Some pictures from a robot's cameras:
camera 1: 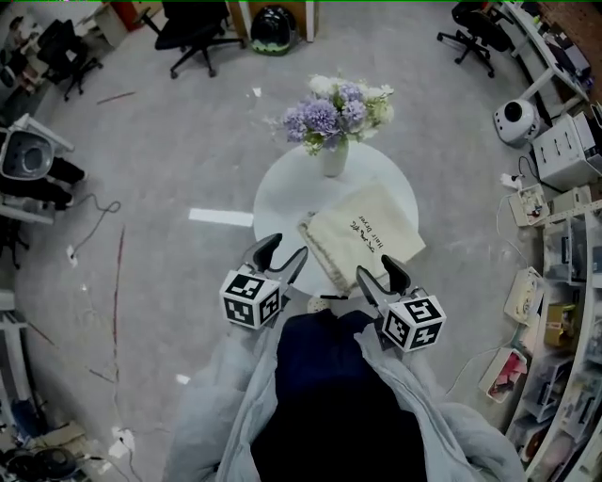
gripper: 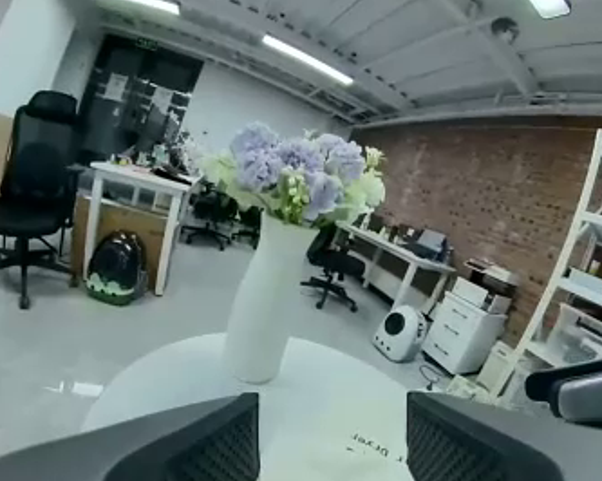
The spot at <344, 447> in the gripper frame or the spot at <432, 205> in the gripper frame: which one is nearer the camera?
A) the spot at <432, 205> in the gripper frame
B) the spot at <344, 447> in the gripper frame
B)
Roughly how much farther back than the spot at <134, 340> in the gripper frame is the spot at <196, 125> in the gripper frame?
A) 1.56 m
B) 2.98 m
B)
